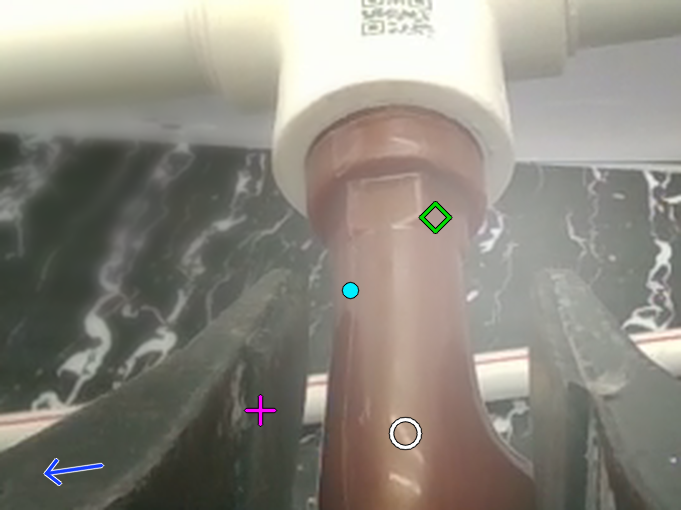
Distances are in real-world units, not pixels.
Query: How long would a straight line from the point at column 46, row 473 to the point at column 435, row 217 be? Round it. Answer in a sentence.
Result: The 3D distance between the point at column 46, row 473 and the point at column 435, row 217 comes to 0.08 meters.
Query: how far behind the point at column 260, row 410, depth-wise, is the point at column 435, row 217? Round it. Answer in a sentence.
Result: The depth of the point at column 435, row 217 exceeds that of the point at column 260, row 410 by 0.04 meters.
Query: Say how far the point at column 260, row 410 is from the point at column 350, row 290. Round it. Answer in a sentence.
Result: The distance separating the point at column 260, row 410 and the point at column 350, row 290 is roughly 0.04 meters.
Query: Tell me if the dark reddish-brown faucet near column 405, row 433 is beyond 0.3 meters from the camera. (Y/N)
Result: N.
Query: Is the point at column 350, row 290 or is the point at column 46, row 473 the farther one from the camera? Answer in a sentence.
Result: Between the point at column 350, row 290 and the point at column 46, row 473, the more distant from the lens is the point at column 350, row 290.
